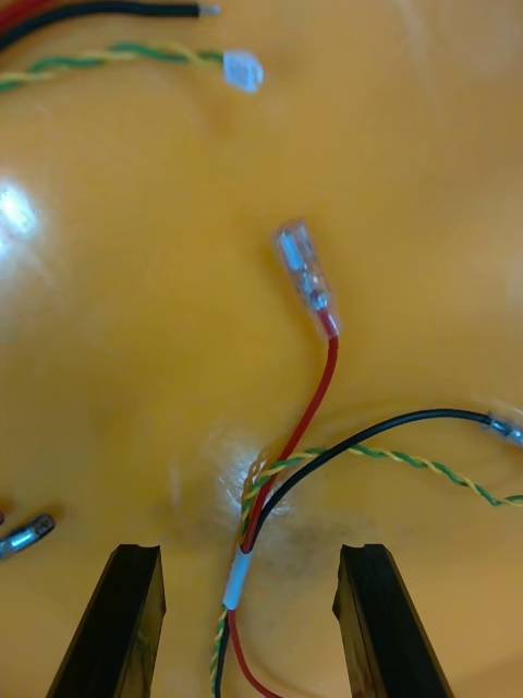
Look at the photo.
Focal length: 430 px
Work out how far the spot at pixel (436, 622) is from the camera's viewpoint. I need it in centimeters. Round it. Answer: 13 centimeters
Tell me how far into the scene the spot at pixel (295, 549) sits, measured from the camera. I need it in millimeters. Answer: 116 millimeters
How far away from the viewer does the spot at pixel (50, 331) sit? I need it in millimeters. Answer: 86 millimeters
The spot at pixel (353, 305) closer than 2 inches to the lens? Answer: no
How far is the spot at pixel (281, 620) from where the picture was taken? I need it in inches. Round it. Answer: 5 inches
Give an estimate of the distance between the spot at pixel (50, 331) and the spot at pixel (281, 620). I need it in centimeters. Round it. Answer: 11 centimeters
